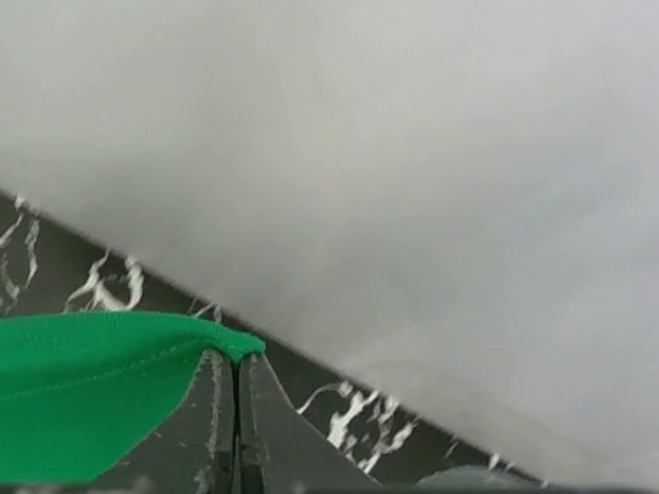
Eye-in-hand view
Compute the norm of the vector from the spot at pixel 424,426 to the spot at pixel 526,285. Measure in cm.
approx 14.5 cm
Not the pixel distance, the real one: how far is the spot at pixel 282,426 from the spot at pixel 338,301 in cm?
Approximately 19.0 cm.
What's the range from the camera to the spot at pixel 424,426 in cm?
Maybe 35.8 cm.
